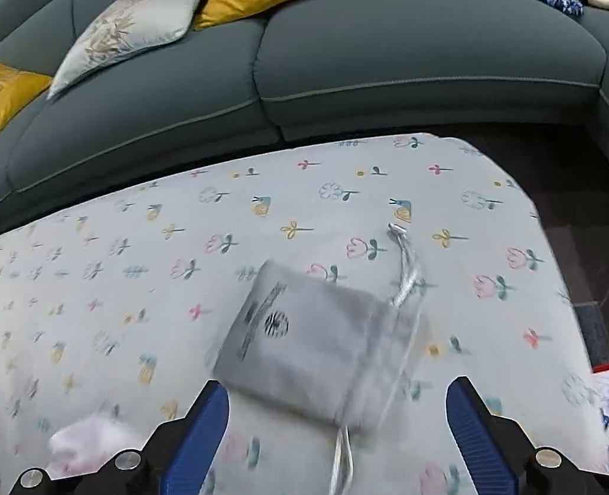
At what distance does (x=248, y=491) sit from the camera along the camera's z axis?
0.150m

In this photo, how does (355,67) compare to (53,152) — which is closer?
(355,67)

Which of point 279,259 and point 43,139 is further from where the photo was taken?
point 43,139

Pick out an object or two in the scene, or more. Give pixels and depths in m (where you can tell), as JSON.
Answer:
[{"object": "glove", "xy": [93, 443]}, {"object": "pouch", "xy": [317, 345], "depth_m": 0.176}, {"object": "dark green sofa", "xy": [395, 56], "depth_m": 0.552}]

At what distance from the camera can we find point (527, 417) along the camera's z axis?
139 mm

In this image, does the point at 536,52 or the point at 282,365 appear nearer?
the point at 282,365

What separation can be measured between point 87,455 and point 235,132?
0.619m

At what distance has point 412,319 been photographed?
178 millimetres

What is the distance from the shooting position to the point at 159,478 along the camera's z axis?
66 millimetres

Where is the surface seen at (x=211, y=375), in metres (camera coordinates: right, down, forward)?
(-0.053, 0.070, 0.192)

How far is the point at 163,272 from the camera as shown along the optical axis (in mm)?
246

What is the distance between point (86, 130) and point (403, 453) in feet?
2.644

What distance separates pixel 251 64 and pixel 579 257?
0.769m

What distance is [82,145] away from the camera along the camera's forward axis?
670mm

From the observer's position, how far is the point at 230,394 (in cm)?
18.3

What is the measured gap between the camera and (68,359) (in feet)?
0.729

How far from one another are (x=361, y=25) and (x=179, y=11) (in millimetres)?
432

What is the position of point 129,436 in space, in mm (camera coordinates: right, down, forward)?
(-104, 104, 174)
